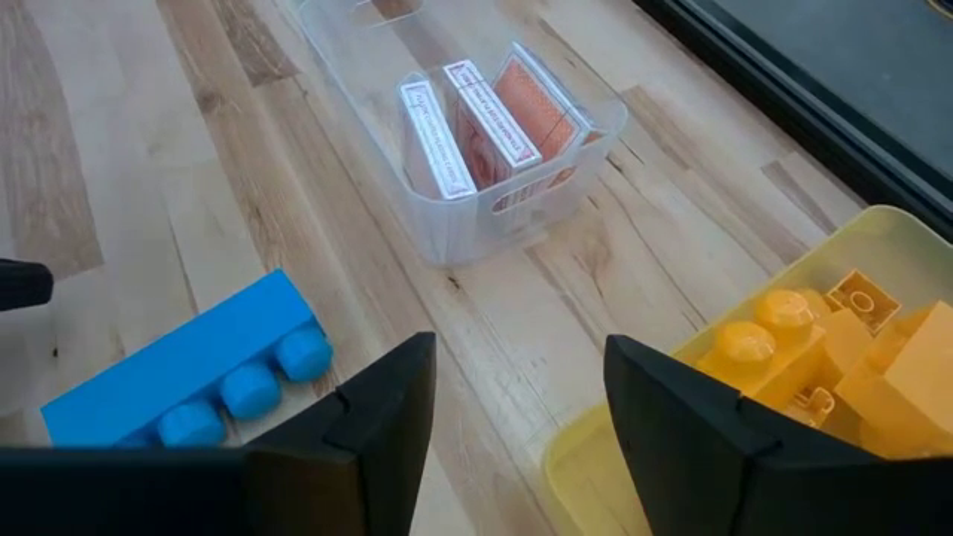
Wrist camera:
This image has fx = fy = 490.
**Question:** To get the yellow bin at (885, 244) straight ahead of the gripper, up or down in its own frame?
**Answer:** Move down.

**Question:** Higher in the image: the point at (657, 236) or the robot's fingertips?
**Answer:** In the image, the point at (657, 236) appears higher than the robot's fingertips.

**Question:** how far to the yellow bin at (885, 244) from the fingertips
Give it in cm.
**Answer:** The gap is 28.2 centimeters.

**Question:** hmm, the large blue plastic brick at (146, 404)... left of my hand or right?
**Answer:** Left, as far as I can tell.

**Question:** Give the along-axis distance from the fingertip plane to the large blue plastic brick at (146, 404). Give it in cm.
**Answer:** Looks like 10.2 centimeters.

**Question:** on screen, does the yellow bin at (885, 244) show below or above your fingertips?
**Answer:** In the photo, the yellow bin at (885, 244) is above the fingertips.

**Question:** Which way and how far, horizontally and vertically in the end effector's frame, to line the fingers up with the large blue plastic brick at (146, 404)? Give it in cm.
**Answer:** It's 17.3 centimeters left and 8.8 centimeters down.

